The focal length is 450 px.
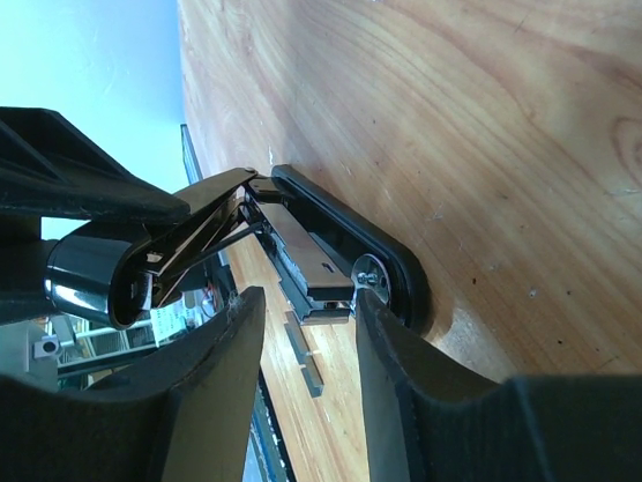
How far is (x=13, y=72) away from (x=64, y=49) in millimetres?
80

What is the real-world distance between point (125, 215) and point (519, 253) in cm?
11.9

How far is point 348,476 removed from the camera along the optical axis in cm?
24.5

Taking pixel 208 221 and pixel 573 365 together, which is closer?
pixel 573 365

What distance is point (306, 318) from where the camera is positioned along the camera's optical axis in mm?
152

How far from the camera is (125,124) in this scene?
766 mm

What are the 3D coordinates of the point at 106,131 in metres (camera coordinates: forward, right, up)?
(0.763, -0.363, 0.186)

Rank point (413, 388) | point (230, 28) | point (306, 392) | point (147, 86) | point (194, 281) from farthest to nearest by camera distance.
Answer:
point (147, 86) → point (194, 281) → point (230, 28) → point (306, 392) → point (413, 388)

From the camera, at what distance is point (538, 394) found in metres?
0.033

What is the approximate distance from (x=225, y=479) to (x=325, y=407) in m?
0.183

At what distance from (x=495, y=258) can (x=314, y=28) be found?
0.141 metres

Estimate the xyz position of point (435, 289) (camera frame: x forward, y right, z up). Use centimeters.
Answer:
(14.2, 3.6, -1.5)

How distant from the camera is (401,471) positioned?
0.208ft

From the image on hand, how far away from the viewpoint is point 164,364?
0.084 m

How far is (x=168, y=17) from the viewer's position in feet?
2.213

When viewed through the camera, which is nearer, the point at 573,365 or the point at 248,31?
the point at 573,365

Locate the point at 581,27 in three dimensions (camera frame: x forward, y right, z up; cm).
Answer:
(8.4, 5.0, 4.1)

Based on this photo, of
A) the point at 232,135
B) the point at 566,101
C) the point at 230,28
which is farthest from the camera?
the point at 232,135

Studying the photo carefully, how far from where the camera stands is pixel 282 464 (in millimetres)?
416

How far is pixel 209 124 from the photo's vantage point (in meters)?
0.525

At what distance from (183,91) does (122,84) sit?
9.2 cm

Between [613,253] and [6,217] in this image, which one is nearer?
[613,253]

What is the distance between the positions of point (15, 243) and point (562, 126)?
0.668 feet
